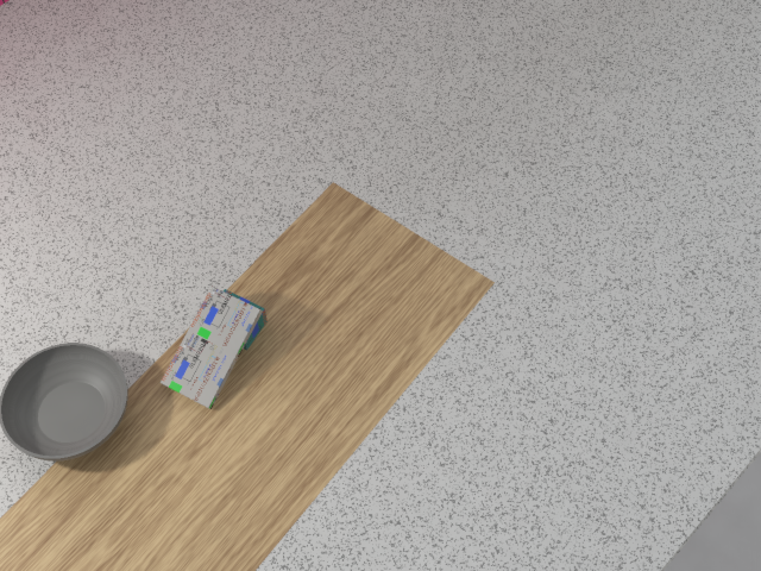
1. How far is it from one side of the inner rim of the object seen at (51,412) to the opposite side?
0.11 metres.
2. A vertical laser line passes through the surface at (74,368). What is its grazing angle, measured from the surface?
55 degrees.
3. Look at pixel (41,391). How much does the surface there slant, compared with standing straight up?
63 degrees.
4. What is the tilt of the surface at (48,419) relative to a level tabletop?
0 degrees.
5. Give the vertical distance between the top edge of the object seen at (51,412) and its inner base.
0.03 metres.
